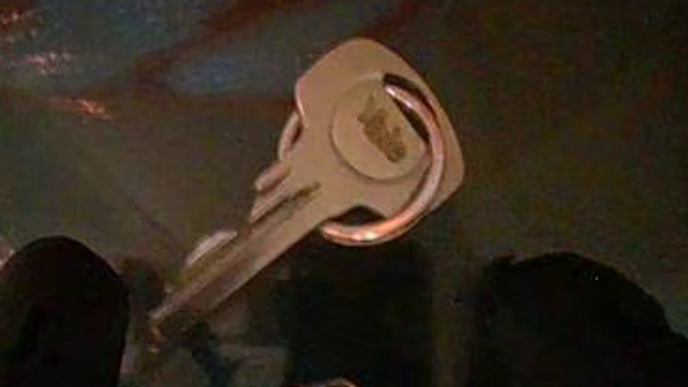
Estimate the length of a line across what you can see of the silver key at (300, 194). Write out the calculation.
True span ≈ 5.2 cm
Edge pixels: (148, 318), (429, 91)
Span in pixels = √((429 − 148)² + (318 − 91)²) = 361 px
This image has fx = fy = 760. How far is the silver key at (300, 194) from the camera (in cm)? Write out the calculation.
Distance from the camera = focal length × true span / span in pixels = 760 × 5.2 / 361 = 10.9 cm
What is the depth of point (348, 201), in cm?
10.3
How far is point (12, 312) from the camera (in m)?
0.080
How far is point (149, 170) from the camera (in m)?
0.122
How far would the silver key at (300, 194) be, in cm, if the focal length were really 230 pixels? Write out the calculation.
Distance from the camera = focal length × true span / span in pixels = 230 × 5.2 / 361 = 3.3 cm
